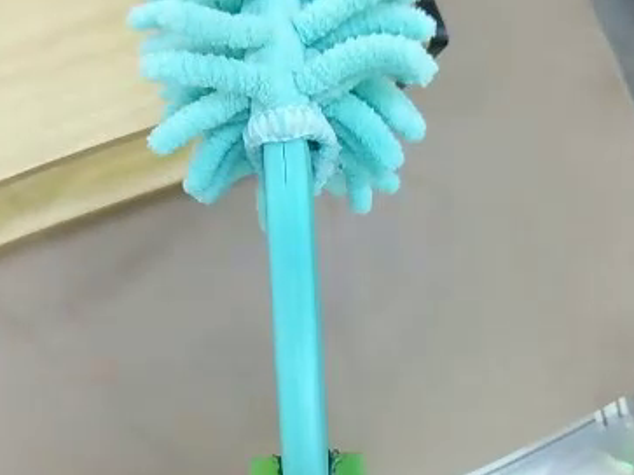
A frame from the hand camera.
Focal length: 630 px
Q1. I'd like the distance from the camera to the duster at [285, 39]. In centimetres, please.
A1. 12.2

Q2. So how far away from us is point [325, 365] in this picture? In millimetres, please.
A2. 662

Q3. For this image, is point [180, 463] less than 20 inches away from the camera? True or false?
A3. False

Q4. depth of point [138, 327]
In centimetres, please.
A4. 63.2

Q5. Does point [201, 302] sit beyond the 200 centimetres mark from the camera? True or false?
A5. False

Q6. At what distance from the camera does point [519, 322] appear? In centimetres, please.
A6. 70.5

